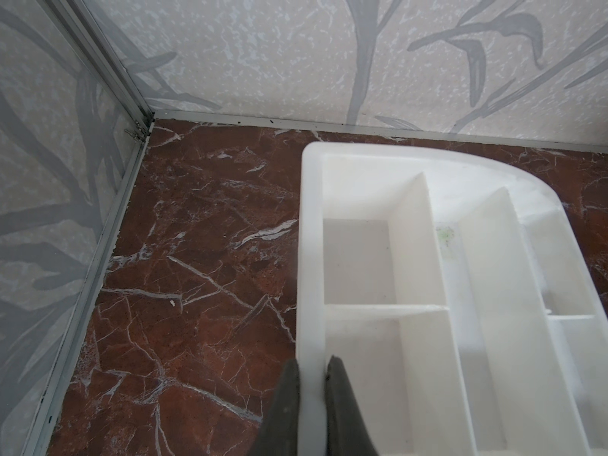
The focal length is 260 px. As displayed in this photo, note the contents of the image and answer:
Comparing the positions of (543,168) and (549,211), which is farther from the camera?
(543,168)

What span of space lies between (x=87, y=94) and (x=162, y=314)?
0.325 m

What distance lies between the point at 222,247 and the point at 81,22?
0.325 m

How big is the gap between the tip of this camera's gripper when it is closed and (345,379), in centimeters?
1.8

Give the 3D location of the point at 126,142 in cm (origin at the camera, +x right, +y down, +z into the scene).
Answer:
(-32.1, -14.5, 47.7)

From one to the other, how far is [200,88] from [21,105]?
0.222 meters

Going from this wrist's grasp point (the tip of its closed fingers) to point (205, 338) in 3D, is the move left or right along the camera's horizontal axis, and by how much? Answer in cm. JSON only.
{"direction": "left", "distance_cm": 13.0}

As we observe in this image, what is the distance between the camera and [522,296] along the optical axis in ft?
0.463

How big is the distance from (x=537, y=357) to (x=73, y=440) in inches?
17.39

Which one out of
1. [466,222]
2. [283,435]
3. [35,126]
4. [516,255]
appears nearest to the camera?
[283,435]

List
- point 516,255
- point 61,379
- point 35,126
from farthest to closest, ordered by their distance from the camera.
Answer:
point 61,379, point 35,126, point 516,255

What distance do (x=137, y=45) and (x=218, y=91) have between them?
0.119m

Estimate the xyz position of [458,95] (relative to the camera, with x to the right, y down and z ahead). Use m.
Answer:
(0.265, -0.213, 0.424)

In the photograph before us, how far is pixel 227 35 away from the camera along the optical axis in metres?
0.367

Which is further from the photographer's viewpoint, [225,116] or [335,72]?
[225,116]

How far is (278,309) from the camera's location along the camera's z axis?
0.349m

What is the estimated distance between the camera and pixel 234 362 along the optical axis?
325 mm

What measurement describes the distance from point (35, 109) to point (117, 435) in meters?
0.373

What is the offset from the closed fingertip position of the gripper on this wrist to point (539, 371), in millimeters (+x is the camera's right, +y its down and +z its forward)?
(119, 20, 34)

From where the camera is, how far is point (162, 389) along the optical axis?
31.3 cm

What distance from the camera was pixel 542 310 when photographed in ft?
0.434

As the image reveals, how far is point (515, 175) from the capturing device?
15.0 cm

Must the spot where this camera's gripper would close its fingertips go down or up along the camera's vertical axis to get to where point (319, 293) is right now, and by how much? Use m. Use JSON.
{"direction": "up", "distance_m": 0.027}

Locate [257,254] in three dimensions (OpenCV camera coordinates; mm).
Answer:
(-67, 36, 376)

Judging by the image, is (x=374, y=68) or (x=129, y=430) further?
(x=374, y=68)

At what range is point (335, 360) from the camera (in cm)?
8.9

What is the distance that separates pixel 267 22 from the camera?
1.142 ft
